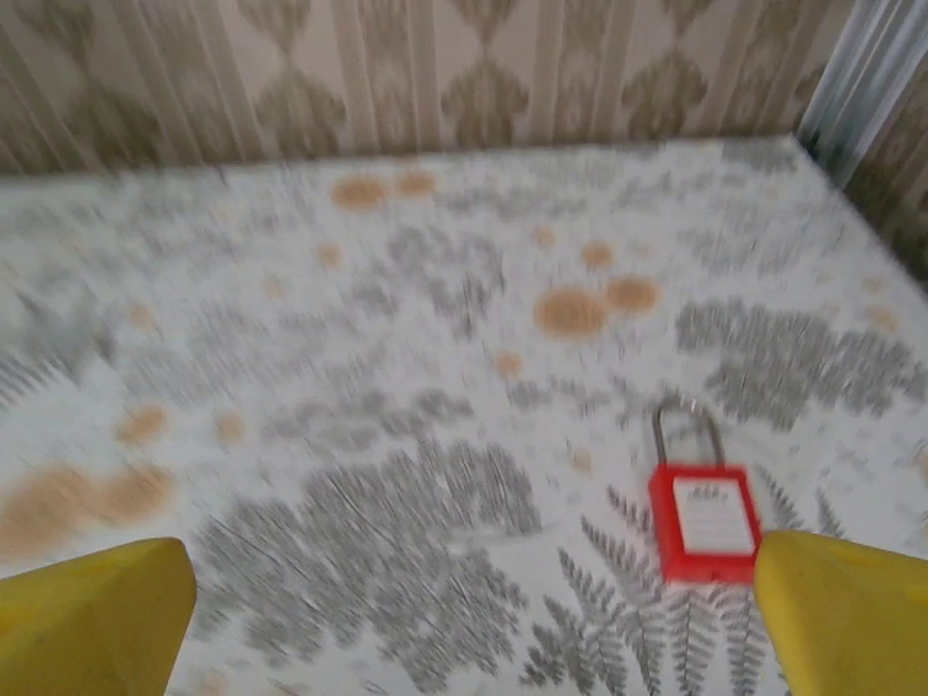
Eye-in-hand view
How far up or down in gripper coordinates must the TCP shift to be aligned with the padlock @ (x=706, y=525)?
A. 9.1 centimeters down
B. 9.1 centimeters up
A
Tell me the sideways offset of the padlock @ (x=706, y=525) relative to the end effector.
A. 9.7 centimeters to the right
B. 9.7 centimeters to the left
A
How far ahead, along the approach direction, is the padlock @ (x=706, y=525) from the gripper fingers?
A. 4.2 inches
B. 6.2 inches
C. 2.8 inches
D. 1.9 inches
A
